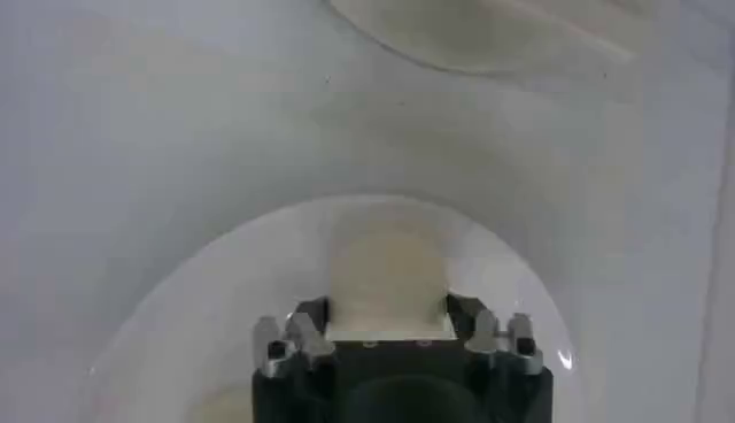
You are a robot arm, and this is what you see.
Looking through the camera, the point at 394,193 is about 0.247 m away.
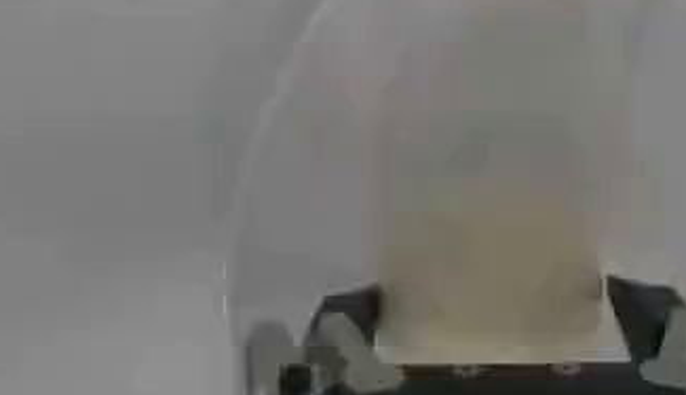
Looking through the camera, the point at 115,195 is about 0.247 m away.
